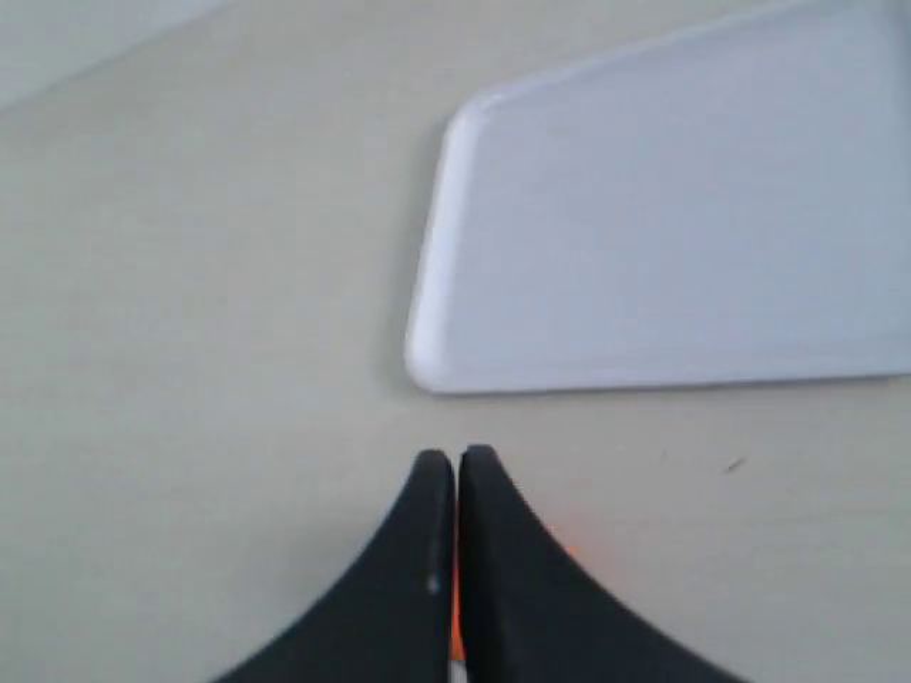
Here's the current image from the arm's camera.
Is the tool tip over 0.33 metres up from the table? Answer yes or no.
No
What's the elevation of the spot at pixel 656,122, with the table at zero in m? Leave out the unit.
0.000
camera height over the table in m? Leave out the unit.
0.295
